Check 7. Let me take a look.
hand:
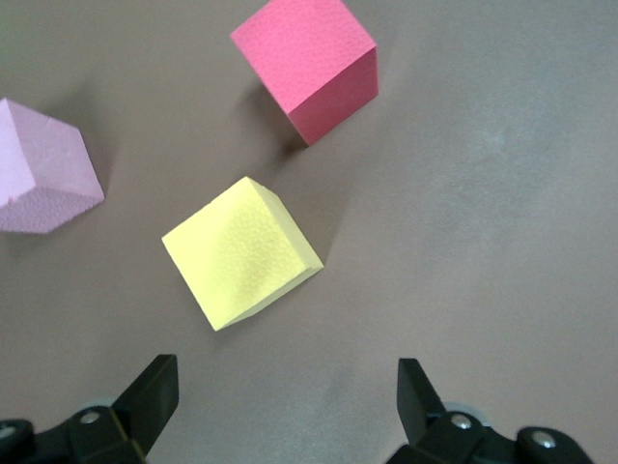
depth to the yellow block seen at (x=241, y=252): 196 millimetres
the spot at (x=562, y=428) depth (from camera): 225 millimetres
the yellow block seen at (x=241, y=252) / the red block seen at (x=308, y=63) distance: 110 millimetres
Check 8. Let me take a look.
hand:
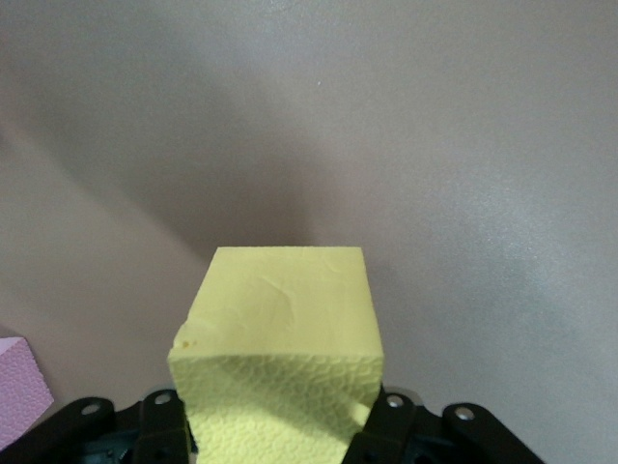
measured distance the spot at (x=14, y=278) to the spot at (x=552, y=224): 341 millimetres
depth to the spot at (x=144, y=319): 253 millimetres
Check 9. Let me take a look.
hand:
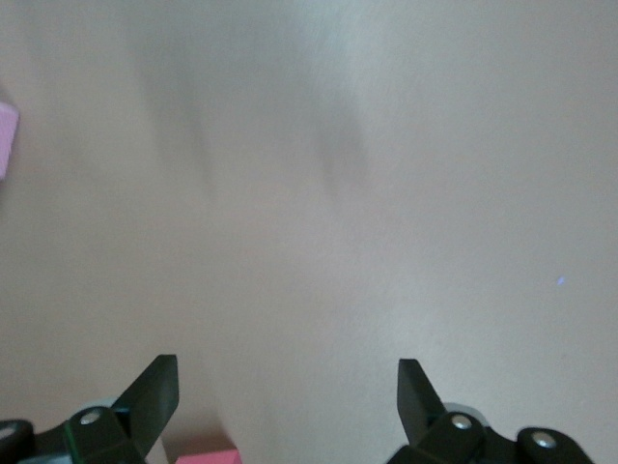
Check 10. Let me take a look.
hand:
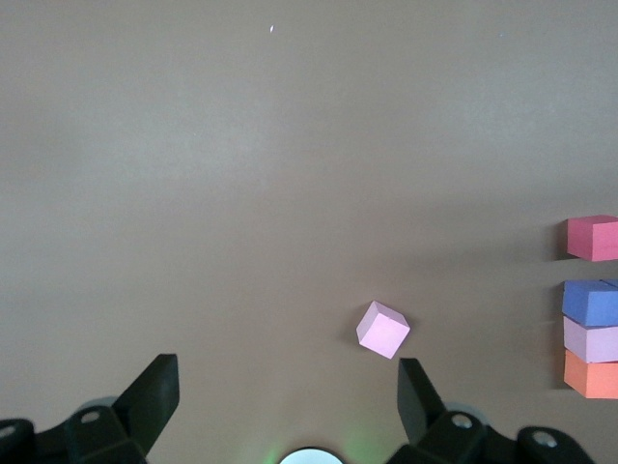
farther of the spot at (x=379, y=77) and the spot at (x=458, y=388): the spot at (x=458, y=388)
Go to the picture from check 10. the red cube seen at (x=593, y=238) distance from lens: 570 millimetres
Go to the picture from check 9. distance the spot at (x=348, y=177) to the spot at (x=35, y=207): 276 millimetres
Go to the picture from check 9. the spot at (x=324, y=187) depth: 306 millimetres
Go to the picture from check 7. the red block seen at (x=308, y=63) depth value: 205 millimetres
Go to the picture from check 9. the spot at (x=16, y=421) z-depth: 101 millimetres
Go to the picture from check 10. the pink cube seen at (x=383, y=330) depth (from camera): 606 millimetres
